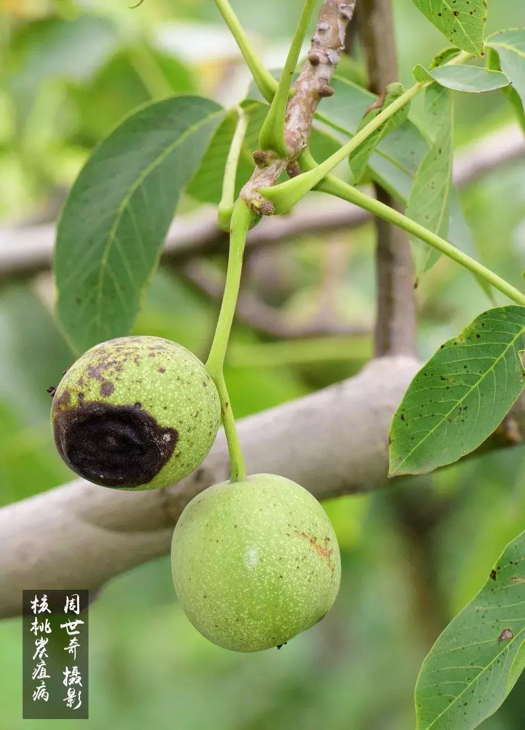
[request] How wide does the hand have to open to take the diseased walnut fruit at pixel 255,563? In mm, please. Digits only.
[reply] 45
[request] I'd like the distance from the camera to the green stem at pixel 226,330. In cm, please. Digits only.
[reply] 29.9
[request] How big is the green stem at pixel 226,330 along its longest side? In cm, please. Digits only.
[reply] 6.8
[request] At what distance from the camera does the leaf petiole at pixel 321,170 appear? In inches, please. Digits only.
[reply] 12.1
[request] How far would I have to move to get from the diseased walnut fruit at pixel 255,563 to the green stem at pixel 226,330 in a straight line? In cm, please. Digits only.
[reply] 5.8
